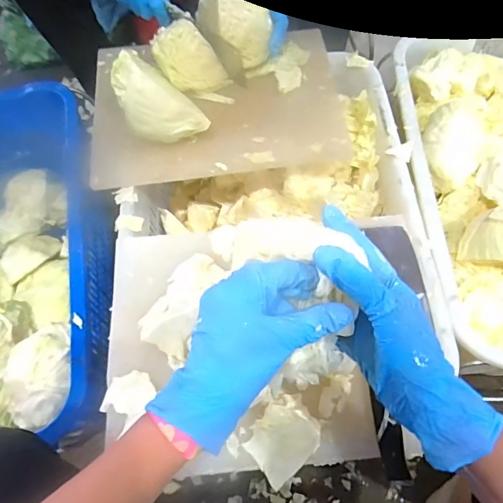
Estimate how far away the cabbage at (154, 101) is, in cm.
63.6
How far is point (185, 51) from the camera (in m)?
0.642
